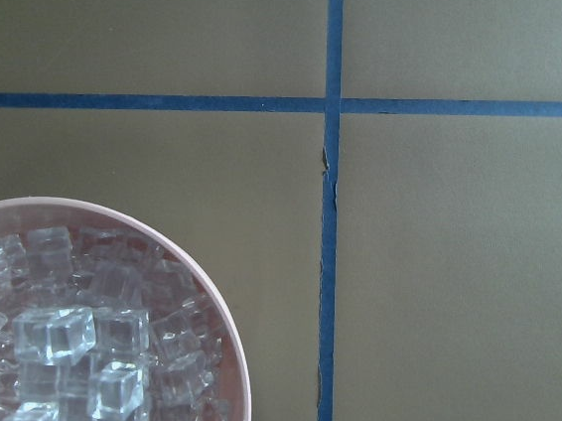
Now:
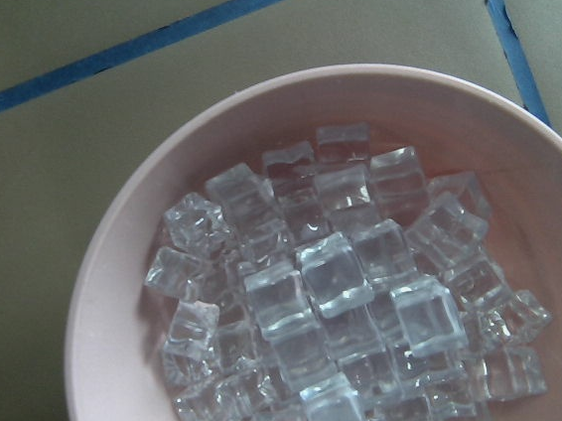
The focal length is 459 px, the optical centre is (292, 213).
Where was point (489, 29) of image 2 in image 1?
[316, 194]
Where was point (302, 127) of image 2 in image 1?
[105, 222]
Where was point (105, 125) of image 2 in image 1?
[10, 148]
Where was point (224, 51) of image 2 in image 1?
[116, 130]
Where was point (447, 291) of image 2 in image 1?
[135, 381]
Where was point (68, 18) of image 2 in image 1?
[15, 60]
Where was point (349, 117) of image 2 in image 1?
[137, 230]
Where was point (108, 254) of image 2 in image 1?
out of view
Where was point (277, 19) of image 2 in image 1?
[163, 122]
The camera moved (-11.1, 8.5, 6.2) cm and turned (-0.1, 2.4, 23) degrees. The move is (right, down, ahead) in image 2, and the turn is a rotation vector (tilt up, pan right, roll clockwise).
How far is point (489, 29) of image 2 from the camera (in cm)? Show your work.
Match in image 1: (316, 194)
Lens distortion: small
Without the rotation = (316, 194) rotated by (0.1, -2.4, -23) degrees = (288, 189)
Parallax in x = 288 - 489 = -201 px
Pixels from centre = 288 - 292 = -4 px
Depth = (focal length · move right - pixels from centre · move ahead) / parallax = (459 · (-11.1) - (-4) · 6.2) / (-201) = (-5094.9 - (-24.8)) / (-201) = -5070.1 / (-201) = 25.2 cm
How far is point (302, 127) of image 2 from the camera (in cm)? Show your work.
Match in image 1: (105, 222)
Lens distortion: small
Without the rotation = (105, 222) rotated by (0.1, -2.4, -23) degrees = (101, 299)
Parallax in x = 101 - 302 = -201 px
Pixels from centre = 101 - 292 = -191 px
Depth = (focal length · move right - pixels from centre · move ahead) / parallax = (459 · (-11.1) - (-191) · 6.2) / (-201) = (-5094.9 - (-1184.2)) / (-201) = -3910.7 / (-201) = 19.5 cm
